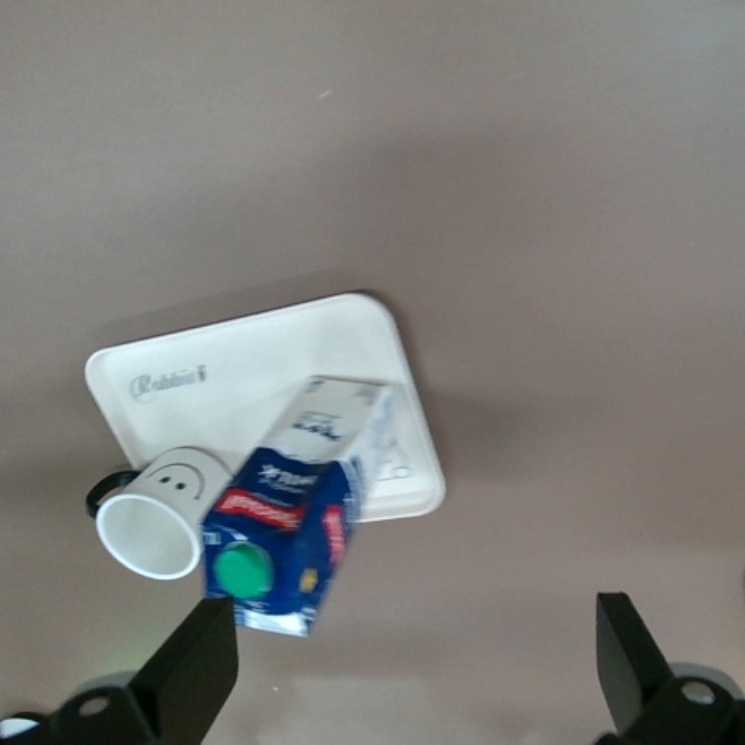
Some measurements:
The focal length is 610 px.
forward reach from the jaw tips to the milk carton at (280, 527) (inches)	8.1
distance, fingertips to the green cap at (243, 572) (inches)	9.4
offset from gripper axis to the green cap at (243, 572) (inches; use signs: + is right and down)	[-4.5, 3.1]
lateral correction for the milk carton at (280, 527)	left
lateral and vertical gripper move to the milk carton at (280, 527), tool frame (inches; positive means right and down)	[-3.8, 2.1]
